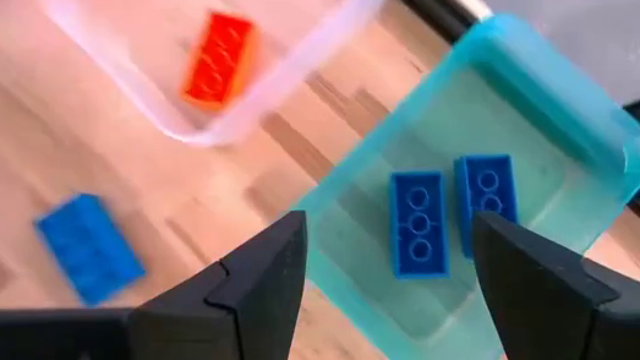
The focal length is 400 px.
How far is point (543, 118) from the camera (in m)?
0.28
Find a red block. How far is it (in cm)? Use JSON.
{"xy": [219, 56], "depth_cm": 26.4}
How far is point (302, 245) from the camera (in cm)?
9.5
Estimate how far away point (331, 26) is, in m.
0.24
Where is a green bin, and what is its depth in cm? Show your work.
Location: (532, 82)
Endpoints: (356, 325), (592, 80)
Span in the image = √((592 − 356)² + (325 − 80)²) = 340 px
Actual span ≈ 20.8 cm
Depth = focal length × actual span ÷ span in the image = 400 × 20.8 ÷ 340 = 24.5 cm
